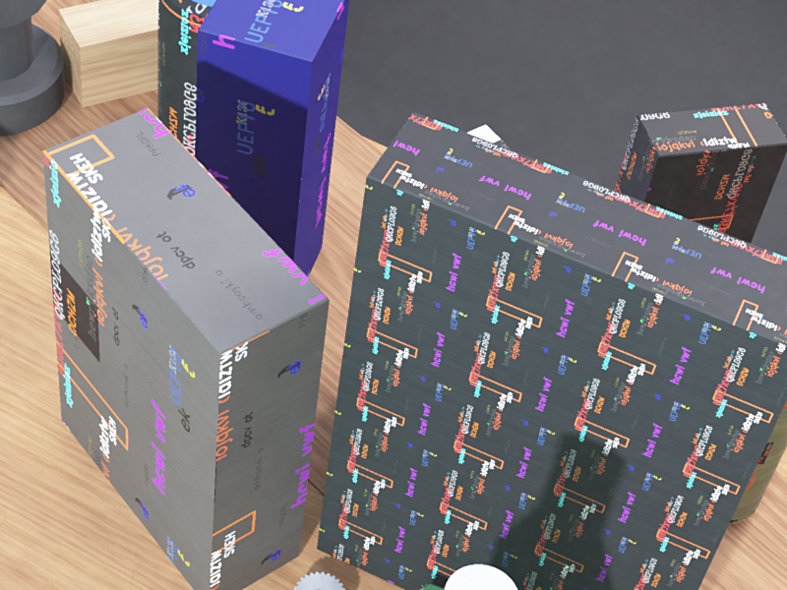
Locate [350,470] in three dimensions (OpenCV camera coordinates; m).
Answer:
(-0.023, 0.092, 0.854)

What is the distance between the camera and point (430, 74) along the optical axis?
247.1 cm

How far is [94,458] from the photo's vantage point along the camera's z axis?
94.2cm

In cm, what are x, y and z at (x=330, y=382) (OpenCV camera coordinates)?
(-3.9, 5.4, 100.3)

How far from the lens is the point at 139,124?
32.31 inches

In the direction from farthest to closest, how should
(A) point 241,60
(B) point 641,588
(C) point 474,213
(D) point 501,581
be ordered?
1. (A) point 241,60
2. (B) point 641,588
3. (C) point 474,213
4. (D) point 501,581

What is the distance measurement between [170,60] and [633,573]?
0.47 metres

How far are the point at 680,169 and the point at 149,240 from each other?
1.067ft

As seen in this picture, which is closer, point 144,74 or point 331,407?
point 331,407

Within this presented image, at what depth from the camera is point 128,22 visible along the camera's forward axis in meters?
1.13

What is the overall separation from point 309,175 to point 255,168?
0.115ft

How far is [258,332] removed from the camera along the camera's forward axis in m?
0.74

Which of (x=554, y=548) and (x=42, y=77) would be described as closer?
(x=554, y=548)

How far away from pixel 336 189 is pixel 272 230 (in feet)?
0.49

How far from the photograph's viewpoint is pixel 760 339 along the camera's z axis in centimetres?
66.7

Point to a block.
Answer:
(110, 48)

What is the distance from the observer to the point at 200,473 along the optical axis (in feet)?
2.66

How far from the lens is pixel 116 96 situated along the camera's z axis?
3.778ft
